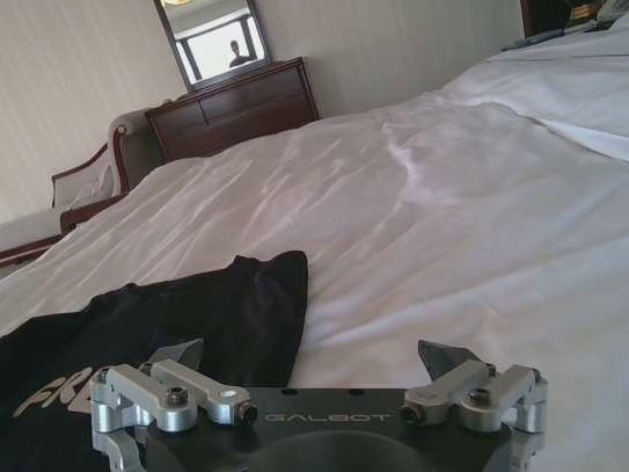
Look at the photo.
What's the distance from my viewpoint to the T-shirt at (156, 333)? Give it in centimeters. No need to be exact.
47

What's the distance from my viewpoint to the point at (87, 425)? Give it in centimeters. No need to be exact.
36

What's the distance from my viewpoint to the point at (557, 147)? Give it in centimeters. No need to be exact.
67

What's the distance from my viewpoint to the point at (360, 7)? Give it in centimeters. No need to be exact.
333

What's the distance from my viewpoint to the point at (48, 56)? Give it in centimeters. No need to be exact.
346

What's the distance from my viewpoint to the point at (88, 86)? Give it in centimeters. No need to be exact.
355

